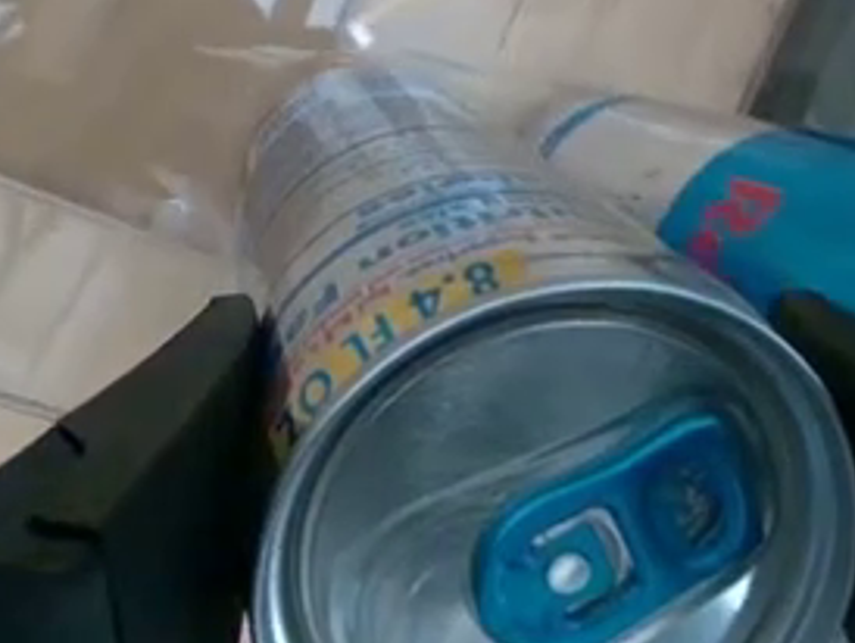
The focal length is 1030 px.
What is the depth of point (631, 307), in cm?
8.4
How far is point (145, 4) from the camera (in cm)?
20.4
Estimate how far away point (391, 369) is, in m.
0.079
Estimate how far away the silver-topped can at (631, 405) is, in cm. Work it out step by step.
Physical size ≈ 4.7 cm
Opposite edges: (276, 405), (828, 405)
Apparent size = 828 − 276 = 552 px
Distance from the camera = focal length × physical size ÷ apparent size = 1030 × 4.7 ÷ 552 = 8.8 cm
